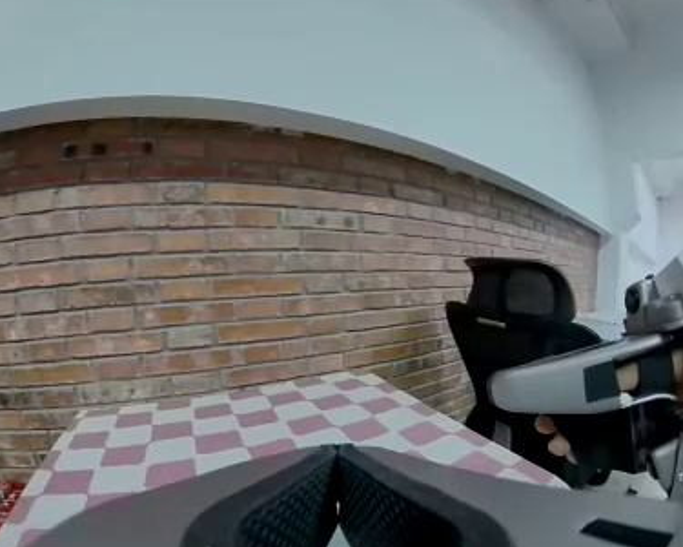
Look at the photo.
estimated depth of point (x=543, y=161) (cm) ... 114.7
measured distance point (x=259, y=104) to point (x=501, y=103) (cm) ... 99.8
closer to camera (point (x=501, y=103) vs point (x=543, y=112)) ... point (x=501, y=103)
